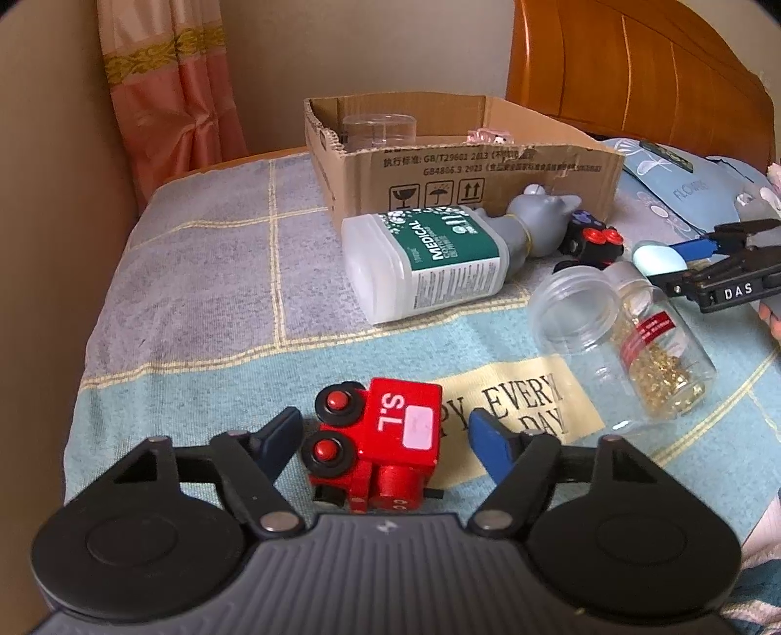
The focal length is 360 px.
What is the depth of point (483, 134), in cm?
35.1
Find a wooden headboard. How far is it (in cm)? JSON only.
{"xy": [641, 69], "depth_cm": 66.0}
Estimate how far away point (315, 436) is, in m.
0.12
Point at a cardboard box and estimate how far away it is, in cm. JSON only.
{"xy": [440, 170], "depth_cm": 21.2}
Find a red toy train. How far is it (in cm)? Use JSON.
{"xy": [372, 455], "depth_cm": 12.0}
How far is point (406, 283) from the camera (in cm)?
18.1
